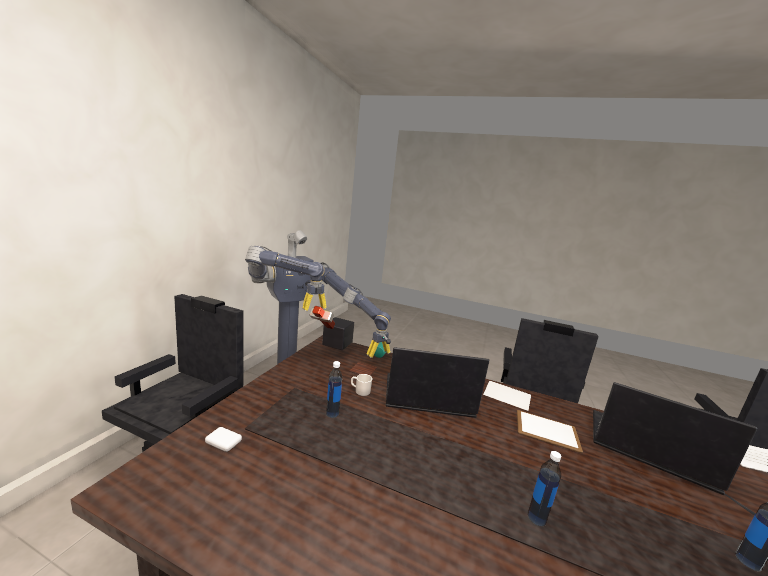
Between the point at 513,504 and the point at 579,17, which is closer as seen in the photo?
the point at 513,504

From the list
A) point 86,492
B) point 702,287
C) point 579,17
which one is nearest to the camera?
point 86,492

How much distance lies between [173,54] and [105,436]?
262.4 cm

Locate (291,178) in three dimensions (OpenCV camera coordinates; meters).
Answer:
(-1.038, -1.229, 3.634)

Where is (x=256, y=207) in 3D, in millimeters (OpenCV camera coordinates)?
(-1266, -799, 3215)

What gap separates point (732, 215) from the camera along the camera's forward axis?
5210 mm

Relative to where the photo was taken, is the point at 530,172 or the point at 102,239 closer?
the point at 102,239

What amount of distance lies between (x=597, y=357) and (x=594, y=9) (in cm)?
422.8

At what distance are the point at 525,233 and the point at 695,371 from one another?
329.4 centimetres

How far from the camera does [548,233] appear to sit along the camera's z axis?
6.175m

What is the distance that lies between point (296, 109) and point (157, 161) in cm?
174.0

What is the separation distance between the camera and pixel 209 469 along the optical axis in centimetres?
125.7

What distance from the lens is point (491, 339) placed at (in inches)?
195.69

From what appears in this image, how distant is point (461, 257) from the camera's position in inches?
269.00

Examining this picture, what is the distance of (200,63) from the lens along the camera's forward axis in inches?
94.39

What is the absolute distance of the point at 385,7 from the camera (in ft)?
8.259

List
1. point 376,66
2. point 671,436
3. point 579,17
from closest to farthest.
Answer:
point 671,436 < point 579,17 < point 376,66

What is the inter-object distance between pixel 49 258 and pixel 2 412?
0.861m

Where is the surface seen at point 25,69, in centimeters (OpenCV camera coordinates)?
(-175.3, -106.8, 158.3)

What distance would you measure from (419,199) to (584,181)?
303.9 centimetres

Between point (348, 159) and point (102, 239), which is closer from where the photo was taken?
point (102, 239)

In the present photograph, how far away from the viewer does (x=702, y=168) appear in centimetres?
521.9

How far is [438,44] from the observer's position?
9.821 ft
